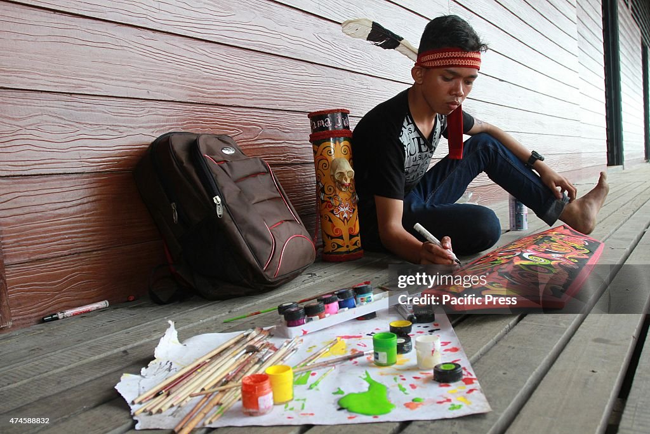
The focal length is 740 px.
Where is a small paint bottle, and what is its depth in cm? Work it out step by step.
Position in the image: (256, 395)
Edges: (256, 373), (256, 415)
Size in the image = 415 - 373 = 42 px
Physical size: about 6.1 cm
Depth = focal length * physical size / size in the image = 740 * 6.1 / 42 = 107.5 cm
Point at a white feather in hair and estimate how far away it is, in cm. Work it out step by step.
Position in the image: (378, 36)
Edges: (344, 21), (416, 52)
Size in the image = sqrt((416 - 344)^2 + (52 - 21)^2) = 78 px
Physical size: about 23.4 cm
Depth = focal length * physical size / size in the image = 740 * 23.4 / 78 = 222.0 cm
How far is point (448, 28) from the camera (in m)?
1.81
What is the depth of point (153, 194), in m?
1.66
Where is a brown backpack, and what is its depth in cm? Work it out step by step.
Position in the image: (221, 216)
Edges: (152, 143), (285, 282)
Size in the image = sqrt((285 - 152)^2 + (282 - 143)^2) = 192 px
Physical size: about 42.8 cm
Depth = focal length * physical size / size in the image = 740 * 42.8 / 192 = 165.0 cm
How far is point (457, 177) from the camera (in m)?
2.13
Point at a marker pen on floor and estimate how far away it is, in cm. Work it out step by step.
Position in the image: (76, 311)
Edges: (43, 319), (108, 302)
Size in the image = sqrt((108 - 43)^2 + (319 - 302)^2) = 67 px
Physical size: about 14.4 cm
Depth = focal length * physical size / size in the image = 740 * 14.4 / 67 = 159.0 cm
